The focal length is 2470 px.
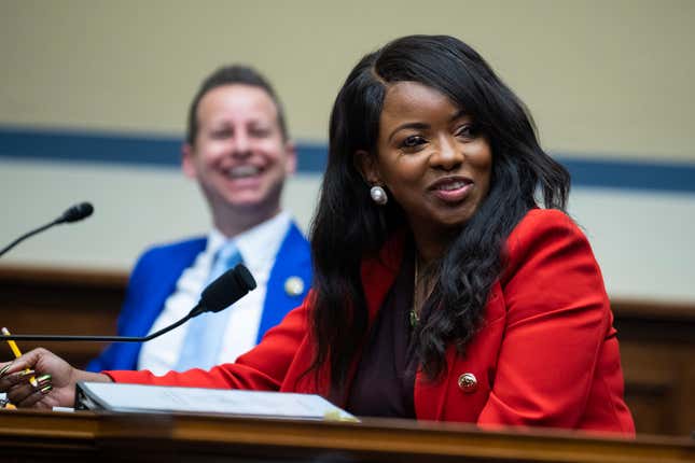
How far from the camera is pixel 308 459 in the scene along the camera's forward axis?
297 centimetres

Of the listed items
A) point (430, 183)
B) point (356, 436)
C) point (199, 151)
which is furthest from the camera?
point (199, 151)

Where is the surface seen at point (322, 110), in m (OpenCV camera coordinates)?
(-0.09, -0.42, 8.52)

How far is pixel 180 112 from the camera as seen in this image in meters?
8.57

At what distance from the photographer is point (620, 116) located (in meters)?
8.34

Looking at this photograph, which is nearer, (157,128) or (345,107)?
(345,107)

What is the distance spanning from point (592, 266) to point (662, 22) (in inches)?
162

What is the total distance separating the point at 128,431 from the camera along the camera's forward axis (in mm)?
3139

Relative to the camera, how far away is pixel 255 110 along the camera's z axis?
7586 mm

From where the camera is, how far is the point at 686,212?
820 cm

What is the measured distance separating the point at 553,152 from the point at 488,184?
3.72 metres

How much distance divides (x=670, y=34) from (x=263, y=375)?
3.68 metres

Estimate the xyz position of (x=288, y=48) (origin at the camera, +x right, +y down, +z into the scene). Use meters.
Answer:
(-0.21, -0.64, 8.60)

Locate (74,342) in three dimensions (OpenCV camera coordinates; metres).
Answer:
(-0.89, 0.36, 8.06)

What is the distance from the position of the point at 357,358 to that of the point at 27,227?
3.94 metres

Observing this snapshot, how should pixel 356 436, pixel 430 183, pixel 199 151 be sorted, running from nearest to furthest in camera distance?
1. pixel 356 436
2. pixel 430 183
3. pixel 199 151

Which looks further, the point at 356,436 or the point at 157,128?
the point at 157,128

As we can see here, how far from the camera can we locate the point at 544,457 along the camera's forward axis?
2.89 m

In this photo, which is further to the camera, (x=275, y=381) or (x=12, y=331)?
(x=12, y=331)

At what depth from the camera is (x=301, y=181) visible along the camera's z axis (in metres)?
8.42

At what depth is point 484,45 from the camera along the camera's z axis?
8422 mm

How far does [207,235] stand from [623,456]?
5036 mm

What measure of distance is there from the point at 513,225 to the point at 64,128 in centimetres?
434
